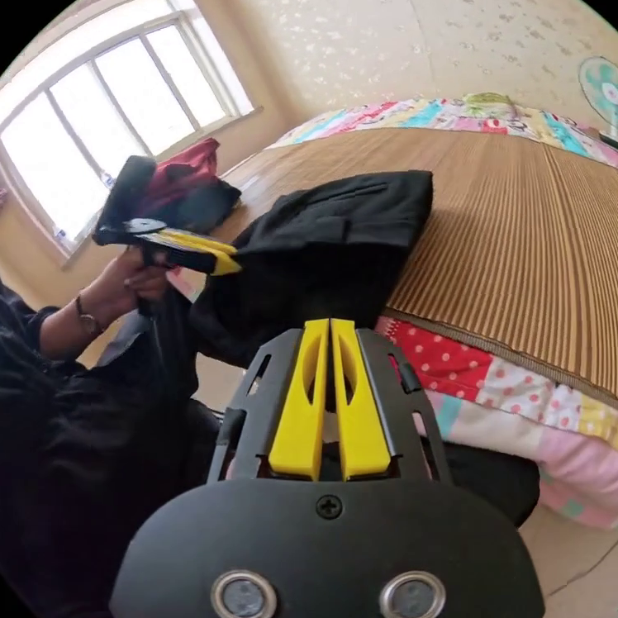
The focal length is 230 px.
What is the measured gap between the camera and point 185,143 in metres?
1.396

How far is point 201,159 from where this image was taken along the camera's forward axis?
22.19 inches

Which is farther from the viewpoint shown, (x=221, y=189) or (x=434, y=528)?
(x=221, y=189)

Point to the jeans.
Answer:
(337, 230)

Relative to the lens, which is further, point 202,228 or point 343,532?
point 202,228

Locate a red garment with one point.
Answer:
(188,164)

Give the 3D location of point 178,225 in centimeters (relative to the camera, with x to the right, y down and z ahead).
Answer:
(-36.5, -23.7, 58.2)

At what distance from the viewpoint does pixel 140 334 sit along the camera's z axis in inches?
17.16

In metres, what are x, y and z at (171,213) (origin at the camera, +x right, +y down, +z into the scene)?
(-0.375, -0.262, 0.551)

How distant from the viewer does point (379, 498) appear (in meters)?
0.041

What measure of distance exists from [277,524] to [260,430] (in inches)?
1.21

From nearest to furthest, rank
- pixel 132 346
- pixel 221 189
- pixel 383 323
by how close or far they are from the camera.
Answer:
pixel 383 323 < pixel 132 346 < pixel 221 189

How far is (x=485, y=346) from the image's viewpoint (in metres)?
0.182

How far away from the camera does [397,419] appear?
0.065 metres

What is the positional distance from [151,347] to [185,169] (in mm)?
443

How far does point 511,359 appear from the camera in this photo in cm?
16.4

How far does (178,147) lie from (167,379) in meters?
1.807

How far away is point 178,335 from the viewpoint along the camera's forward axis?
19.18 inches

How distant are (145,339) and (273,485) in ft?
1.701
